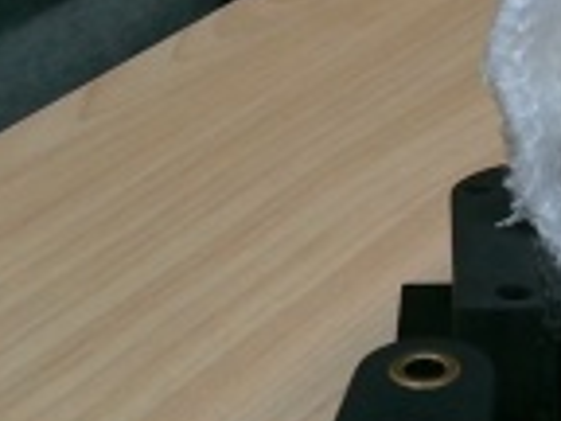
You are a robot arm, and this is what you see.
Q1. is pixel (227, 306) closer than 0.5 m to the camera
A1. Yes.

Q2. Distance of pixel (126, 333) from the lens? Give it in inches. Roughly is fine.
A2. Approx. 10 in.

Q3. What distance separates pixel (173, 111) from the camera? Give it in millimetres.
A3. Approx. 327 mm.

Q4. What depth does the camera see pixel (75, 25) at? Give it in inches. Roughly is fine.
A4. Approx. 64 in.

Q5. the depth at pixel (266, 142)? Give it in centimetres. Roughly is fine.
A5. Approx. 30 cm.

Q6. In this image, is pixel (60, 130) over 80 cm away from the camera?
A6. No.

